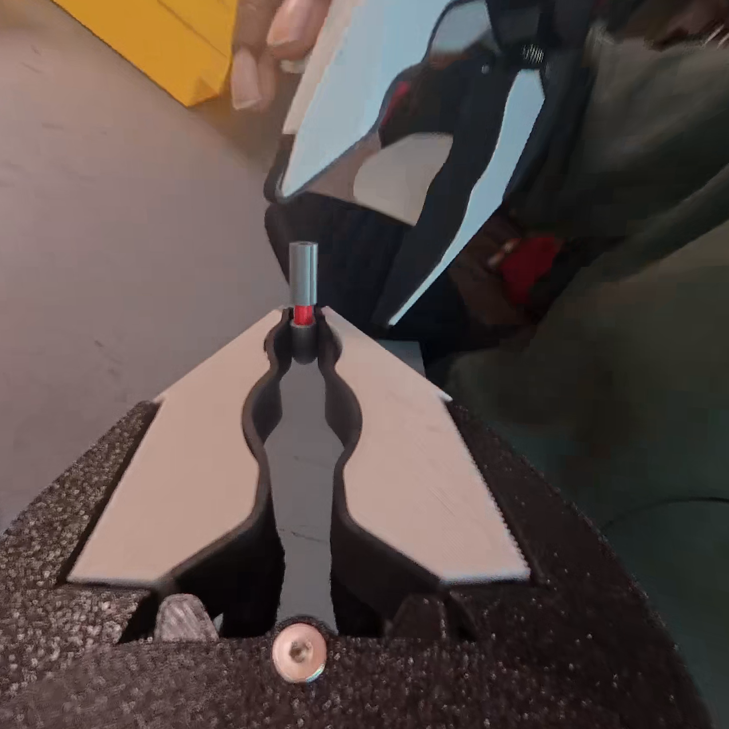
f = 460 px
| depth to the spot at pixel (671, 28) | 3.546 m |
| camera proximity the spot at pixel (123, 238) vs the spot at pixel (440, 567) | The spot at pixel (440, 567) |
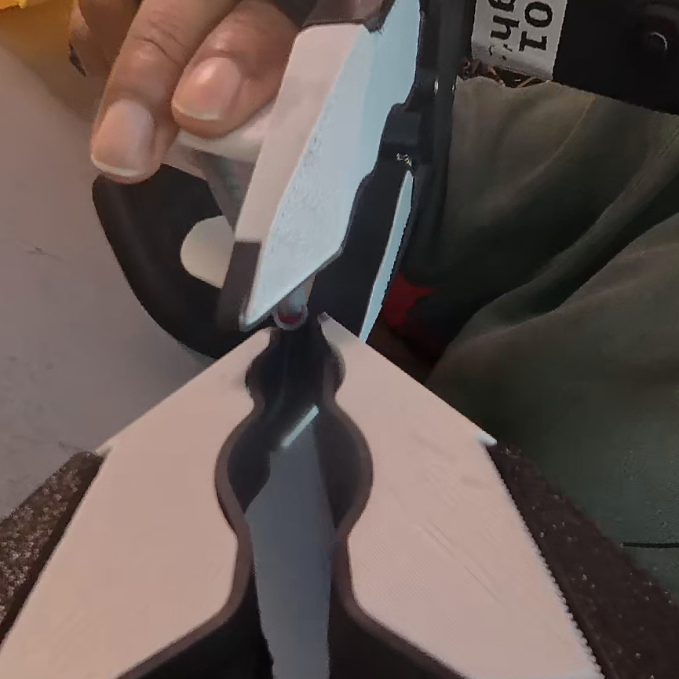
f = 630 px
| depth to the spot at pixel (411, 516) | 0.083 m |
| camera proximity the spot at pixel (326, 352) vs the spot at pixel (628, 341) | The spot at pixel (326, 352) |
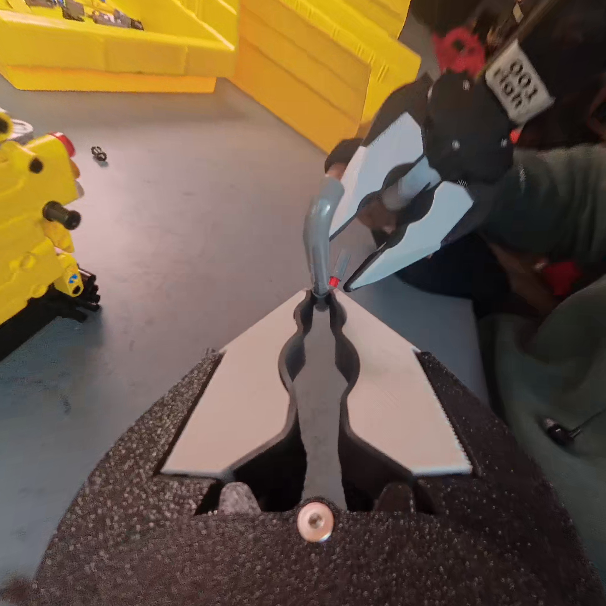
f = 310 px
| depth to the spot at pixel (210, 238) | 0.245 m |
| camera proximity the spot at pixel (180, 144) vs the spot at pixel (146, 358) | The spot at pixel (146, 358) |
